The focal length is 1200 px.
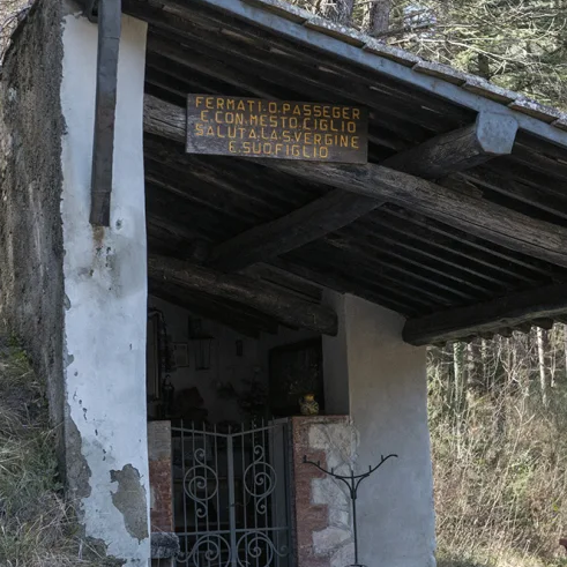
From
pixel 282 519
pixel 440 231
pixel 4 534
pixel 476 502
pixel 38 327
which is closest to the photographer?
pixel 4 534

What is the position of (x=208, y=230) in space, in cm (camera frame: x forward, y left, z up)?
(1038, 65, 46)

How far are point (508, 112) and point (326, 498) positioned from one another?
15.4 ft

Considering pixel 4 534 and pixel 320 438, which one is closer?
pixel 4 534

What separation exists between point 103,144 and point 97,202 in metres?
0.33

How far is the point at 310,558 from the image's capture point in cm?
1041

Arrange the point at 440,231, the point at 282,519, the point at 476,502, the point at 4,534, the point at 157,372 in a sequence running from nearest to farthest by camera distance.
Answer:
the point at 4,534
the point at 440,231
the point at 282,519
the point at 157,372
the point at 476,502

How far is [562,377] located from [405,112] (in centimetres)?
1474

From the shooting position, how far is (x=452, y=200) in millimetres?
7912

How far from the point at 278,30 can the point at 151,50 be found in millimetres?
1021

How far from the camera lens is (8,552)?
6.22m

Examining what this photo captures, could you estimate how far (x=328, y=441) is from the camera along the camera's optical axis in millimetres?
10727

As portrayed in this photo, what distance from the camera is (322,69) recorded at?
7069 millimetres

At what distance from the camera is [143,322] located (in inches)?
274

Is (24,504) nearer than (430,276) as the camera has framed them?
Yes

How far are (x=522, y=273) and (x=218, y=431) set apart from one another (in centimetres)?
411

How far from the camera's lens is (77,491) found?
21.8 ft

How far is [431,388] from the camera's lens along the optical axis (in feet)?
62.9

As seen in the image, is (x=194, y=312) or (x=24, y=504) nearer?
(x=24, y=504)

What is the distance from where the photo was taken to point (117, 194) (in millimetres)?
7005

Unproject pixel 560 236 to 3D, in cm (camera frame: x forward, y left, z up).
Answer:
(808, -189, 32)

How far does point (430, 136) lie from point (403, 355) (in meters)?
3.91

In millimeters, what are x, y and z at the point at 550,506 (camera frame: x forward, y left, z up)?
(17967, -4017, -3358)
